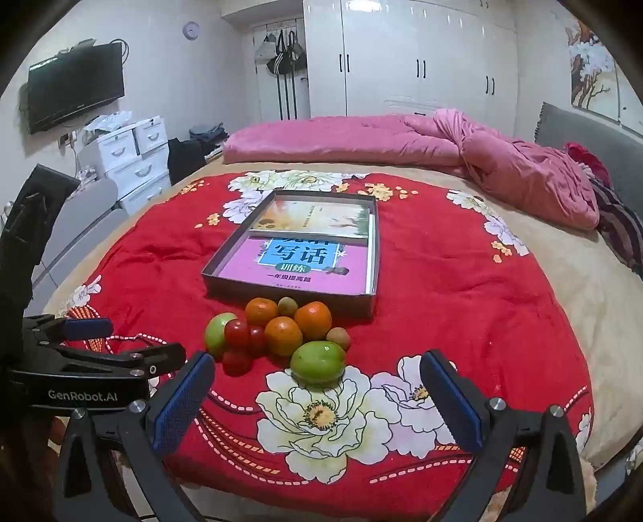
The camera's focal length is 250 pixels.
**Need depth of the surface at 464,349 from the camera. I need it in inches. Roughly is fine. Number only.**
9

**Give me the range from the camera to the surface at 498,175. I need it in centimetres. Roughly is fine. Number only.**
52

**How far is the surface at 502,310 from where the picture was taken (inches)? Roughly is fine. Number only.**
11

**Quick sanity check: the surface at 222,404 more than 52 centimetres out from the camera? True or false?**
False

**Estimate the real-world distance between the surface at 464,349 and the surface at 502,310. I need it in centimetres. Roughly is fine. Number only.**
10

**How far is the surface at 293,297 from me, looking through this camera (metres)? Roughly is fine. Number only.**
0.29

